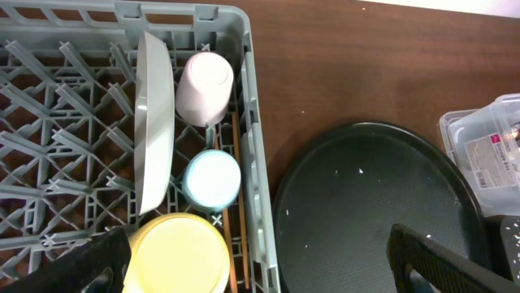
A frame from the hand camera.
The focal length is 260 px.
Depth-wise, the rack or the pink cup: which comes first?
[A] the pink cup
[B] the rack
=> A
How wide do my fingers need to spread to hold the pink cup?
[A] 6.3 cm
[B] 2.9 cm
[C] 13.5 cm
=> A
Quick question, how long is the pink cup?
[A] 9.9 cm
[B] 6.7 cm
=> A
